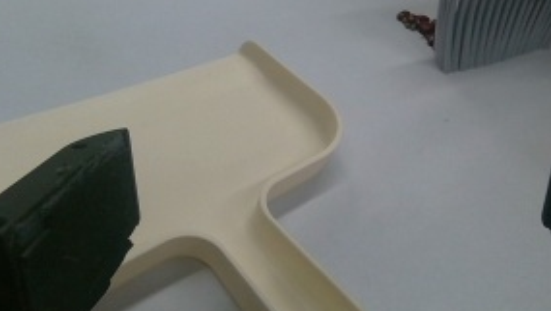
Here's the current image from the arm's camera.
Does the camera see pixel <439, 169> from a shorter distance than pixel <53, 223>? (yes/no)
No.

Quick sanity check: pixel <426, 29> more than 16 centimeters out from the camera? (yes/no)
Yes.

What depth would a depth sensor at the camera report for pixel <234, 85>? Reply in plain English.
From the viewpoint of this photo, pixel <234, 85> is 24.2 centimeters away.

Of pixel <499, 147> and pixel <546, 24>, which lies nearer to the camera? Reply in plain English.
Of pixel <499, 147> and pixel <546, 24>, the one in front from the camera's view is pixel <499, 147>.

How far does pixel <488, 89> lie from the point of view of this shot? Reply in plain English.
From the lens, pixel <488, 89> is about 29.5 centimeters away.

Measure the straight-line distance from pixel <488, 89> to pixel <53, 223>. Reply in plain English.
A string stretched from pixel <488, 89> to pixel <53, 223> would measure 30.2 centimeters.

